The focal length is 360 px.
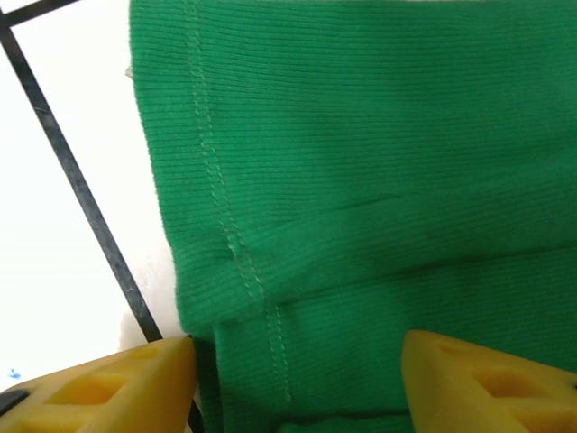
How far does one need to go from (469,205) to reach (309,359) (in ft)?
0.188

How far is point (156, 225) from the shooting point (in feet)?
0.315

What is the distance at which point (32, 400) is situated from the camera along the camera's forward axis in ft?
0.201

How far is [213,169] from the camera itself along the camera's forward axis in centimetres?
8.8

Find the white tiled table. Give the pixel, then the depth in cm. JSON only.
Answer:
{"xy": [55, 181], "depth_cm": 9.4}

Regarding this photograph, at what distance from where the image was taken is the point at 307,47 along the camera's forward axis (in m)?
0.097

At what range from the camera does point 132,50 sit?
8.7 centimetres

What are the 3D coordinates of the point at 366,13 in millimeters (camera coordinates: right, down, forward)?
(22, -58, 100)

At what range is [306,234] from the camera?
89mm

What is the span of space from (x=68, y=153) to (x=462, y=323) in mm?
115

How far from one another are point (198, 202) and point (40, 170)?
1.79 inches

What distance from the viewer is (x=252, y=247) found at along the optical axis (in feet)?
0.284

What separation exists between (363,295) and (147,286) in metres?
0.057

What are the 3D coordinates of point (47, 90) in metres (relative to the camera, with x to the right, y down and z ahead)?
(-0.065, -0.035, 0.095)

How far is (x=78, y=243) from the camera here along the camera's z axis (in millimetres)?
94
